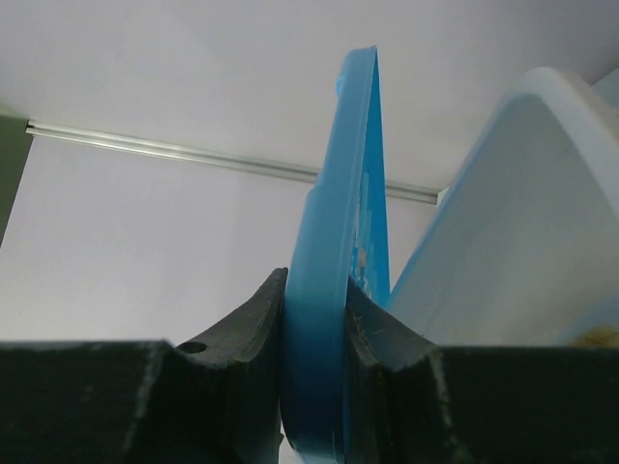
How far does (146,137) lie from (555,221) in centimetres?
82.2

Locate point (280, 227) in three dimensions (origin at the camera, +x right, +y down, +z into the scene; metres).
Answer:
(-0.075, -0.015, 0.865)

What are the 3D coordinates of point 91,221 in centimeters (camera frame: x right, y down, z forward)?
(-50.0, -2.8, 84.3)

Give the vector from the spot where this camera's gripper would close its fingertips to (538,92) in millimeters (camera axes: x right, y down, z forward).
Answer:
(119, -91, 46)

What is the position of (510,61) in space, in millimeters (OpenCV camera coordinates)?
(218, -192, 416)

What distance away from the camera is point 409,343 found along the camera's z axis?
7.7 cm

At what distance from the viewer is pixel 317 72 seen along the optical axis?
1.640 ft

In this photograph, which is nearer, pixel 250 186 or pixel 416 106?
pixel 416 106

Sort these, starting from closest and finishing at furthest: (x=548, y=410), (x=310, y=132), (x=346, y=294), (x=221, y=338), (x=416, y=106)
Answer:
(x=548, y=410) < (x=221, y=338) < (x=346, y=294) < (x=416, y=106) < (x=310, y=132)

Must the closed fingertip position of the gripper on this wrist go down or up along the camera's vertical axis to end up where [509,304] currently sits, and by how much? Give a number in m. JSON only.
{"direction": "down", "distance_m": 0.053}

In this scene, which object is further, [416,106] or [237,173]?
[237,173]

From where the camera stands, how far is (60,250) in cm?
82.9

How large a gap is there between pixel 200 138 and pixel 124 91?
18.4 centimetres

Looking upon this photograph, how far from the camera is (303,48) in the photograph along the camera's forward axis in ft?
1.505

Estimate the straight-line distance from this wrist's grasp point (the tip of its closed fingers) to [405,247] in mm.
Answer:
758

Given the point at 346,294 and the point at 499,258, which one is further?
the point at 499,258

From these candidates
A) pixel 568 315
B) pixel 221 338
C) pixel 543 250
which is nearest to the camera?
pixel 221 338

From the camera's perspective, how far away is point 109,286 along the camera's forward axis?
32.33 inches

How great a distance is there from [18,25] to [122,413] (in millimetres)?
677

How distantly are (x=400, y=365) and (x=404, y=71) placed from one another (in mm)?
485

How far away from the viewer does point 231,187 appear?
0.873 m

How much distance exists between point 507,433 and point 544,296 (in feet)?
1.253

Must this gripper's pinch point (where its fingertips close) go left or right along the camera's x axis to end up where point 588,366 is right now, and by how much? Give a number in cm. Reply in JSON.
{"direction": "right", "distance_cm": 2.5}

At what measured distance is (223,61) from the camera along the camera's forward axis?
511 millimetres

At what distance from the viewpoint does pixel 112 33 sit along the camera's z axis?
489mm

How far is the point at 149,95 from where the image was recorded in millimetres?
643

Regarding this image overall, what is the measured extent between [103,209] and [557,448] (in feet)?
3.148
